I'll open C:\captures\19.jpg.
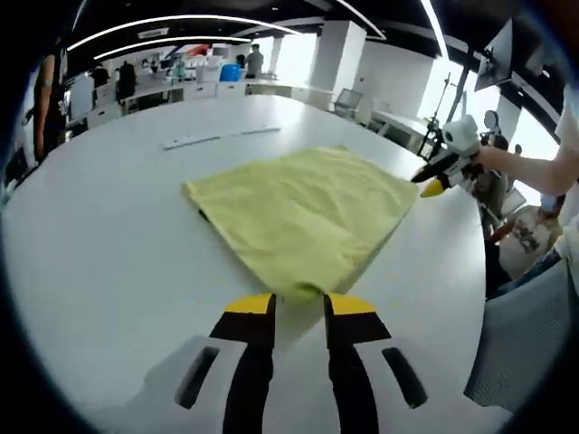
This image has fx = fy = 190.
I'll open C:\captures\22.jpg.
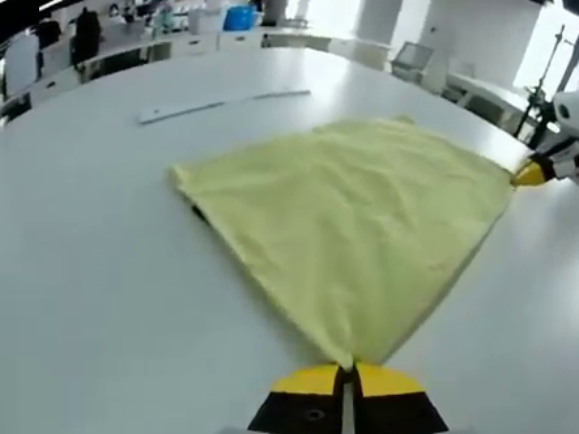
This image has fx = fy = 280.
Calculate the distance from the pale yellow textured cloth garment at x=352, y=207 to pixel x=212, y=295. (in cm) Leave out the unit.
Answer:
12.1
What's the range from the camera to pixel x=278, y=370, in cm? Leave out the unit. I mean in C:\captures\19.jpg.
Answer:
9.8
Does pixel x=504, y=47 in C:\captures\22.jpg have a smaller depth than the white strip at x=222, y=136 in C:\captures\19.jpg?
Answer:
No
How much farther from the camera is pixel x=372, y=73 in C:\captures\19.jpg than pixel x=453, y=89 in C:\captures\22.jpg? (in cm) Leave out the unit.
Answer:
170.4
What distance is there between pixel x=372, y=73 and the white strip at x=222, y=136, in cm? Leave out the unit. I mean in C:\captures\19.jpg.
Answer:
516.6
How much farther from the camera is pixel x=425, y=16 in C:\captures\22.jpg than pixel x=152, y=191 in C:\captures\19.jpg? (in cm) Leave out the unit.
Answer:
312.9
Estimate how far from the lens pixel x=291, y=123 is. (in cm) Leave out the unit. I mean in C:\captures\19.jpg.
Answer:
52.4
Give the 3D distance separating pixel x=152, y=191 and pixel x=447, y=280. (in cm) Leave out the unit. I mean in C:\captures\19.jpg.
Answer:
40.9
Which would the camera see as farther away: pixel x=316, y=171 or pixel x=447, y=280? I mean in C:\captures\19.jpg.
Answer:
pixel x=316, y=171
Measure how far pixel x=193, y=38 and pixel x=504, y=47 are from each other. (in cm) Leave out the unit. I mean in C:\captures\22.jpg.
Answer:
438.6
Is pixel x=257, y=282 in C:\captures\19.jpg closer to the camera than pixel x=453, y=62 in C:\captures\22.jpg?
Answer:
Yes
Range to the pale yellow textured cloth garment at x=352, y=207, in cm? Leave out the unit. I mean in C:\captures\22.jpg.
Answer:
20.8
